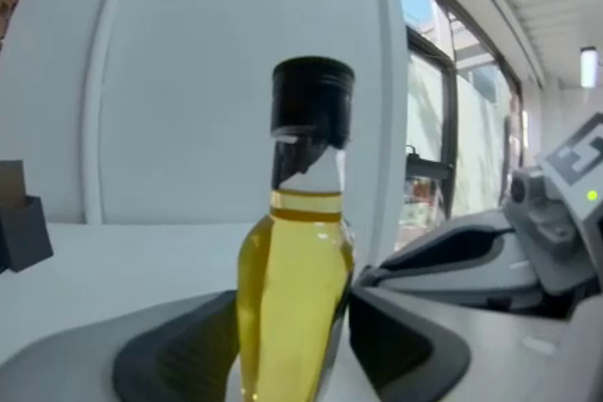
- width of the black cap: 3 cm
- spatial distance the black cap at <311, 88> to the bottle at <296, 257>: 8 cm
